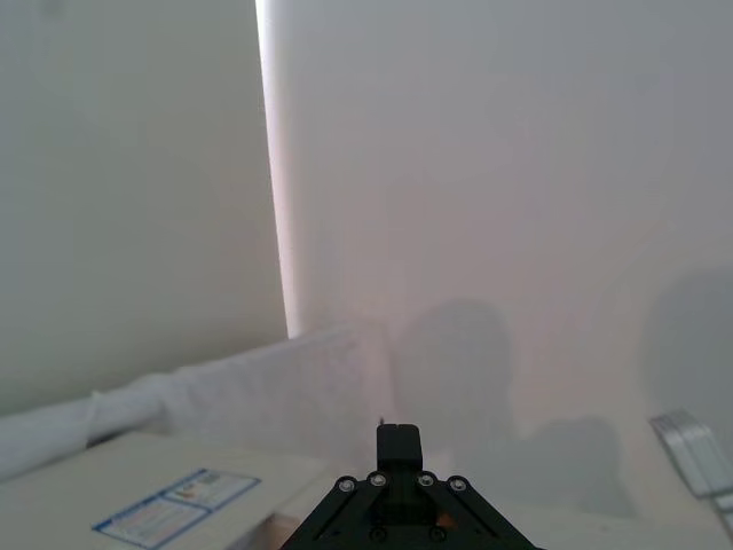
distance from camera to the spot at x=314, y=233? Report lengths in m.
1.028 meters
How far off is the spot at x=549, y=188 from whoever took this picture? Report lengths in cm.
83.5 centimeters
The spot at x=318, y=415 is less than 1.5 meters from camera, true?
Yes
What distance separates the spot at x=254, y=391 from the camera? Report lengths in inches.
26.1 inches
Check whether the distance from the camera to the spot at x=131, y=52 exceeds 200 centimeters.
No
